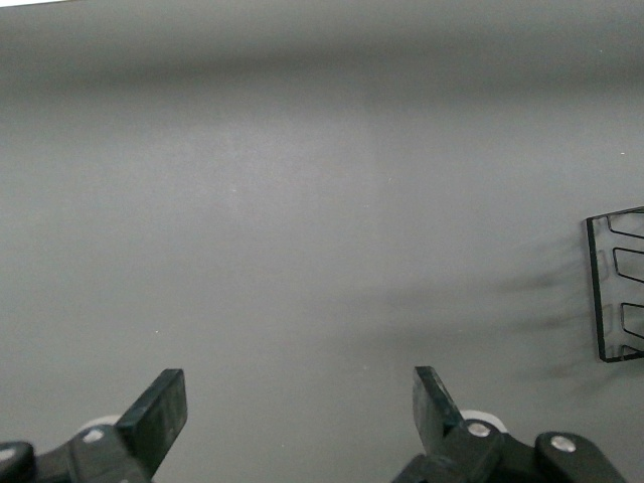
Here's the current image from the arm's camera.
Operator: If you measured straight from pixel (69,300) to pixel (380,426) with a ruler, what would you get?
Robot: About 523 mm.
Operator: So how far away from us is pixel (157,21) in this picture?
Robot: About 560 mm.
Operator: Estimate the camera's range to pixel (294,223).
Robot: About 586 mm.
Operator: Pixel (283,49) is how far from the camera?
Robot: About 563 mm.
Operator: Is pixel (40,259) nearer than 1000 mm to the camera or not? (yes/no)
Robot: Yes.
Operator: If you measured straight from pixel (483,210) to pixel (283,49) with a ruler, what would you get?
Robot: About 379 mm.
